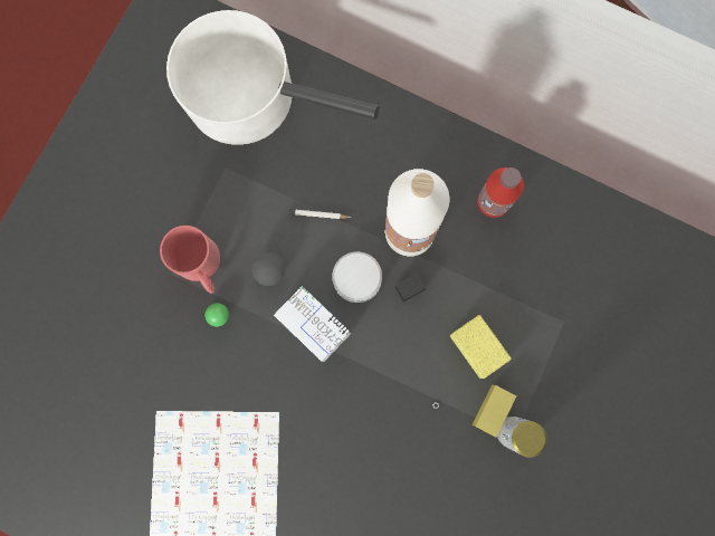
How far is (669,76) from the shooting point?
3.428ft

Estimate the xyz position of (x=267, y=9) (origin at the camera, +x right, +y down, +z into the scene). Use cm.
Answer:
(-19.4, -55.9, 151.6)

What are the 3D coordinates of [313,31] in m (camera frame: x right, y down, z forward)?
(-0.095, -0.509, 1.509)

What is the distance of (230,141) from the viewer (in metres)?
1.246

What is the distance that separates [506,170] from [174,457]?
723 millimetres

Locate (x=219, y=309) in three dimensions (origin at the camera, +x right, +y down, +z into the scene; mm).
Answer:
(-232, 71, 1182)

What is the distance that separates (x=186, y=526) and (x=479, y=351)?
56.8cm

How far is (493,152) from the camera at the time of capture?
4.112 feet

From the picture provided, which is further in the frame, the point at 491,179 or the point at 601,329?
the point at 601,329

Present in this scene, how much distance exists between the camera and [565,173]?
4.084 feet

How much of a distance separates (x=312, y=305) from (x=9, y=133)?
159.8 centimetres

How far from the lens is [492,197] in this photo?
1.134m

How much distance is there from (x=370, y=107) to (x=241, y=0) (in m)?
0.599

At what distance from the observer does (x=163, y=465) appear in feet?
3.875

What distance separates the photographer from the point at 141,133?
4.171 ft

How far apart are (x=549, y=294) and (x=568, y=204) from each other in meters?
0.163

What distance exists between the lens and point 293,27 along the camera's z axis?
5.047 ft

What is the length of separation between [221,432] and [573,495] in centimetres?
59.7

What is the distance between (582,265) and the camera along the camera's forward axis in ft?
4.000
